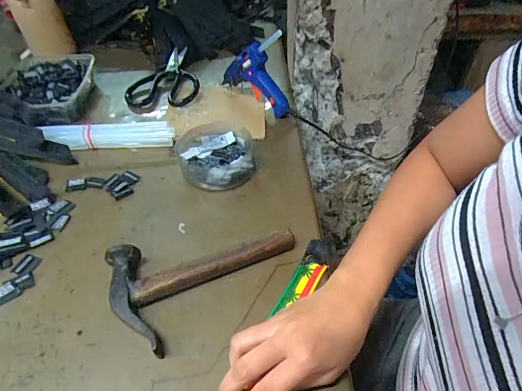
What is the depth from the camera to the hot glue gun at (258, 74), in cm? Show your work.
Opposite edges: (278, 29), (278, 118)
Physical size parallel to the image plane: about 13.9 cm
Size in pixels = 118 - 29 = 89 px
Focal length: about 350 px
Depth = focal length * physical size / size in pixels = 350 * 13.9 / 89 = 54.7 cm
